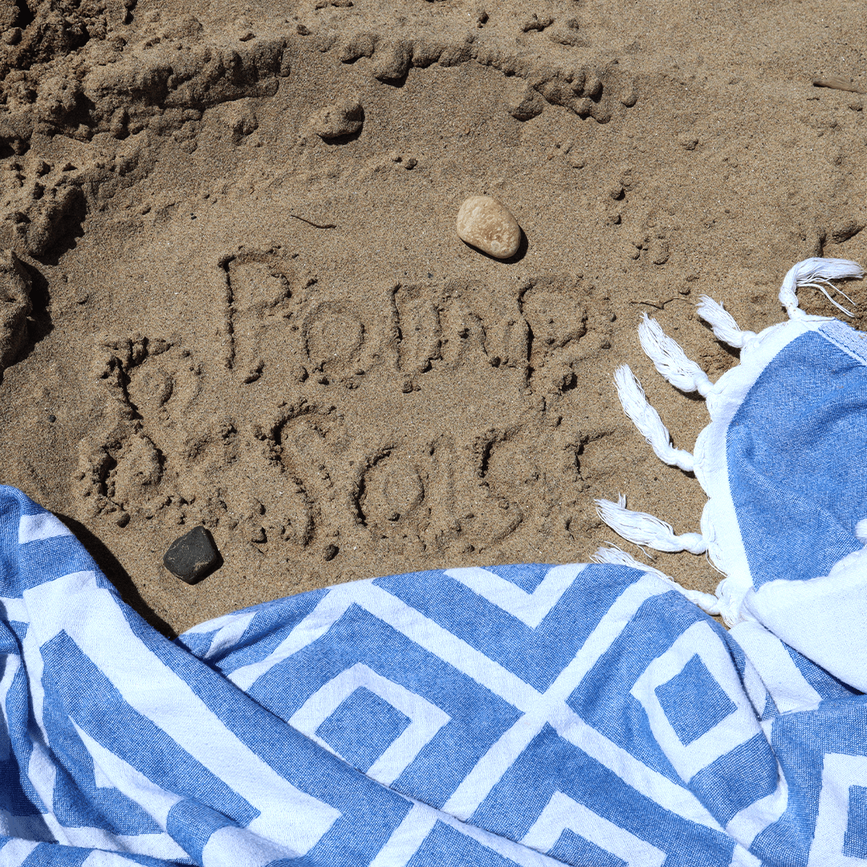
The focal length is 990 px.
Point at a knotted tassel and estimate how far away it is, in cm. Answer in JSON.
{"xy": [634, 563], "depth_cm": 66.8}
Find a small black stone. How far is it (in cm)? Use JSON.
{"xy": [193, 555], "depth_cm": 65.2}
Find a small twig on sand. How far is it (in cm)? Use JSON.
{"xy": [656, 302], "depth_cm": 69.4}
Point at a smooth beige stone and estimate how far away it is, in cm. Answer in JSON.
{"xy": [488, 226], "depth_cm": 67.6}
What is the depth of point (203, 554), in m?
0.653
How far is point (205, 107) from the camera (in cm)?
67.8
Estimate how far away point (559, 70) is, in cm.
68.3
